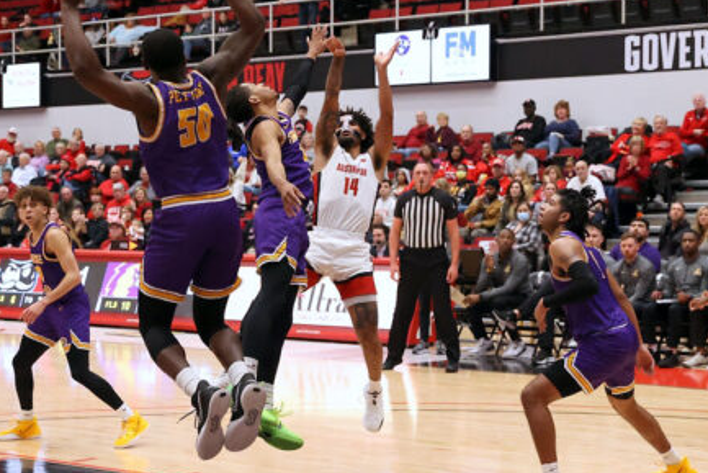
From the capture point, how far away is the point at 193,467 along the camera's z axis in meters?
8.24

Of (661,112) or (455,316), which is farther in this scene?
(661,112)

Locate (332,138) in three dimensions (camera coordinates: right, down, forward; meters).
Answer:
(-0.13, -0.60, 8.02)

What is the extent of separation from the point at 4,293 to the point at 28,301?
52cm

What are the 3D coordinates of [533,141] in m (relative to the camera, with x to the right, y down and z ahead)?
(2.53, -1.34, 18.43)

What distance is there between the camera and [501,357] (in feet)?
47.0

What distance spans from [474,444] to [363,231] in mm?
1765

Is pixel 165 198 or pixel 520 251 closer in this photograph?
pixel 165 198

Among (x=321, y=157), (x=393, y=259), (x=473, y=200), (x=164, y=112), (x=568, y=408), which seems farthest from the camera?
(x=473, y=200)

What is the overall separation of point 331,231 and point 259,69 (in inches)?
573

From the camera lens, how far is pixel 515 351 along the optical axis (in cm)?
1444

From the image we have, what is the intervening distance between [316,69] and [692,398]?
38.1 ft

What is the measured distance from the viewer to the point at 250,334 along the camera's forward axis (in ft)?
23.1

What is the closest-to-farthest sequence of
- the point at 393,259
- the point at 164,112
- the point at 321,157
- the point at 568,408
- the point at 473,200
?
the point at 164,112 < the point at 321,157 < the point at 568,408 < the point at 393,259 < the point at 473,200

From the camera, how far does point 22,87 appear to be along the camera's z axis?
26.0 metres

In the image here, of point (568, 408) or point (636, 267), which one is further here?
point (636, 267)

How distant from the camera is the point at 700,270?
44.1ft

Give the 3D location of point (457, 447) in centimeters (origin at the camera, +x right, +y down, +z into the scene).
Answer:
(70, 143, 889)

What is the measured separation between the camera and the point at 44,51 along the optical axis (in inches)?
1006

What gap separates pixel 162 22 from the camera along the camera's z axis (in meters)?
26.0

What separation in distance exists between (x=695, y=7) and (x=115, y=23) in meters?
14.2

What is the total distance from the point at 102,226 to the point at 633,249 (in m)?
8.81

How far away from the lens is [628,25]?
18.4 metres
